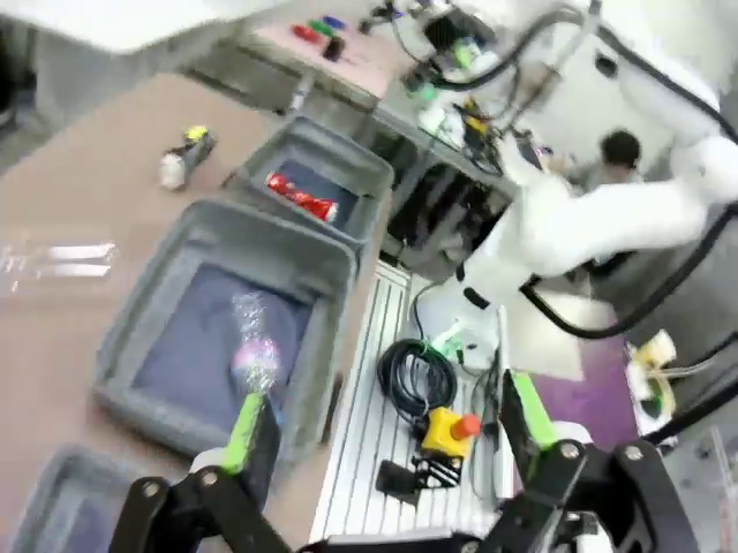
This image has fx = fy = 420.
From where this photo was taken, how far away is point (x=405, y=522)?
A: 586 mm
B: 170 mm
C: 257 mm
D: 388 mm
A
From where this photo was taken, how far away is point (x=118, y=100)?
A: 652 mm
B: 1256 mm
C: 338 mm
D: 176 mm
A
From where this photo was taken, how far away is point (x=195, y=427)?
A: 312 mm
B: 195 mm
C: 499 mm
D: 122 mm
A
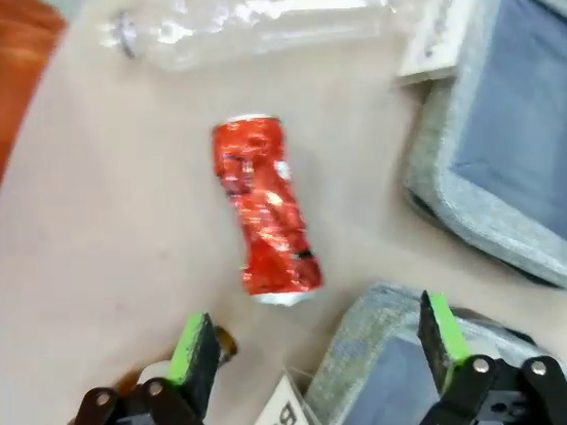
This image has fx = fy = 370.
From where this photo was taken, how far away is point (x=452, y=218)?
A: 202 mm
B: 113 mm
A
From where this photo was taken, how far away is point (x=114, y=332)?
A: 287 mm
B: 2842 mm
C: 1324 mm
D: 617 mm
A
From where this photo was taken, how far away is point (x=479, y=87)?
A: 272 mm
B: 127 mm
A
